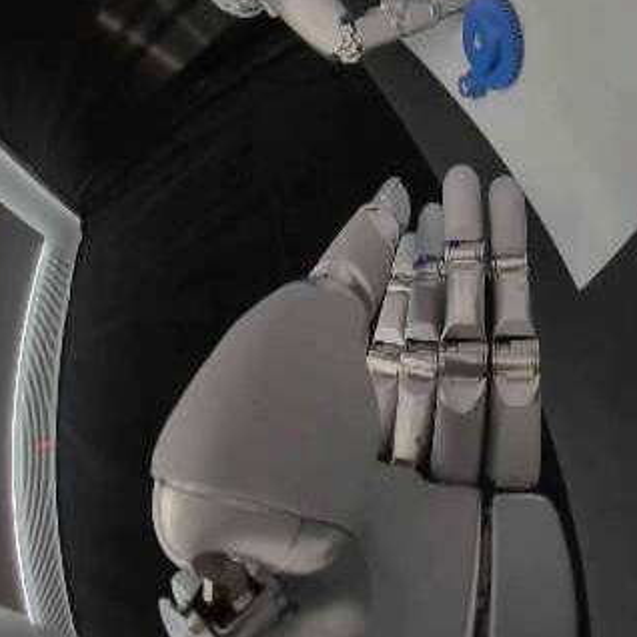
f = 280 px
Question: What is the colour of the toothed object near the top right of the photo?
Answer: The toothed object is blue.

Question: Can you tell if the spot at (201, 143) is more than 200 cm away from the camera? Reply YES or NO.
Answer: NO.

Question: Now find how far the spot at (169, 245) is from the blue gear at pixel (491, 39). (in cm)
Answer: Roughly 113.0 cm.

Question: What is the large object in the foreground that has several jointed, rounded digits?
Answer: It is a robotic hand.

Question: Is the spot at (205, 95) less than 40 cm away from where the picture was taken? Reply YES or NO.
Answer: NO.

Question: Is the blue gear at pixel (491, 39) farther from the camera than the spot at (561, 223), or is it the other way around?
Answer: The spot at (561, 223).

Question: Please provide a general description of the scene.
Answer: A grey robotic hand with jointed fingers extends across the foreground above a dark surface. Part of another robotic hand is visible at the top, near a toothed object on a pale surface at the upper right. A pale, ribbed structure with a bright edge runs along the left side.

